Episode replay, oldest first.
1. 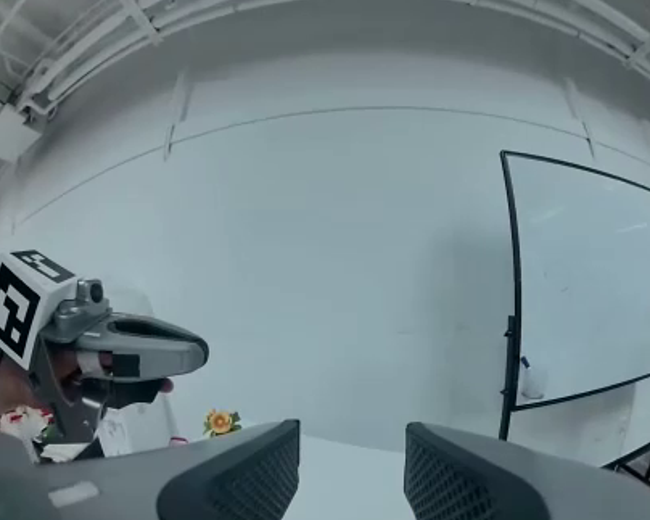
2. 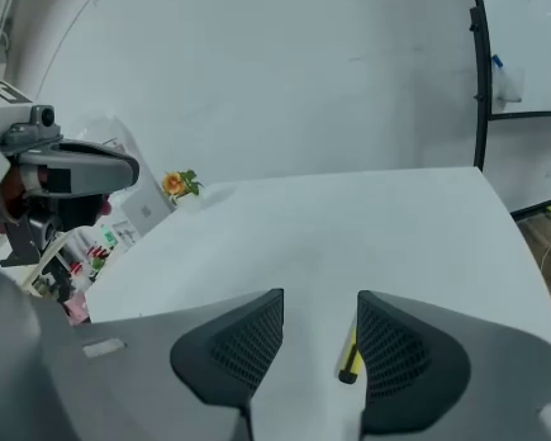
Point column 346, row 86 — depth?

Approximately 588 mm.

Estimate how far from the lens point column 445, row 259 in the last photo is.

Roughly 185 mm.

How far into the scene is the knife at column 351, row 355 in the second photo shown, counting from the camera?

150 mm or so.

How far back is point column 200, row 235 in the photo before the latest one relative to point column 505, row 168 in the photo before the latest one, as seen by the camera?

About 499 mm further away.

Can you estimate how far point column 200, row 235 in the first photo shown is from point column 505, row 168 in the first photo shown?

Best guess: 1323 mm.

